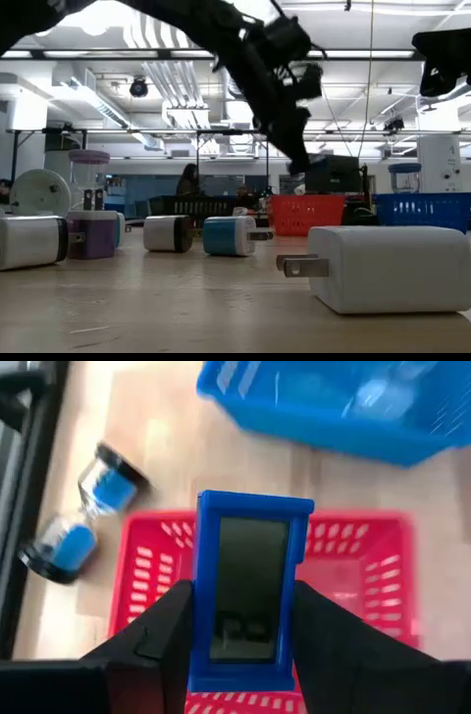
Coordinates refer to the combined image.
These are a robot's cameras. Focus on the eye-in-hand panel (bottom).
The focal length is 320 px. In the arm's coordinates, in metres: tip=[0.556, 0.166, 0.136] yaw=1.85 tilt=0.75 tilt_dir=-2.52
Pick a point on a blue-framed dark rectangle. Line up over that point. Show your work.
Blue-framed dark rectangle: at (250, 591)
Spot straight below the gripper: (238, 593)
Gap right in the picture ≈ 0.005 m
Gap up in the picture ≈ 0.000 m
Picture right, in the arm's axes = (cos(yaw), sin(yaw)) = (cos(1.85), sin(1.85)) = (-0.276, 0.961)
Picture up, in the arm's axes = (-sin(yaw), cos(yaw)) = (-0.961, -0.276)
Move = gap right · picture right + gap up · picture up = 0.005 · (-0.276, 0.961) + 0.000 · (-0.961, -0.276) = (-0.001, 0.005) m
New position = tip + move = (0.556, 0.166) + (-0.001, 0.005) = (0.555, 0.171) m
Length of the move = √((-0.001)² + 0.005²) = 0.005 m
Lined up before the move (within 0.02 m)? 0.005 < 0.02, so yes
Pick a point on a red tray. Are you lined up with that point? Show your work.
Red tray: at (355, 554)
Spot straight below the gripper: (238, 593)
Gap right in the picture ≈ 0.061 m
Gap up in the picture ≈ 0.055 m
Picture right, in the arm's axes = (cos(yaw), sin(yaw)) = (cos(1.85), sin(1.85)) = (-0.276, 0.961)
Picture up, in the arm's axes = (-sin(yaw), cos(yaw)) = (-0.961, -0.276)
Move = gap right · picture right + gap up · picture up = 0.061 · (-0.276, 0.961) + 0.055 · (-0.961, -0.276) = (-0.070, 0.043) m
New position = tip + move = (0.556, 0.166) + (-0.070, 0.043) = (0.486, 0.209) m
Length of the move = √((-0.070)² + 0.043²) = 0.082 m
Lined up (within 0.02 m)? 0.082 ≥ 0.02, so no
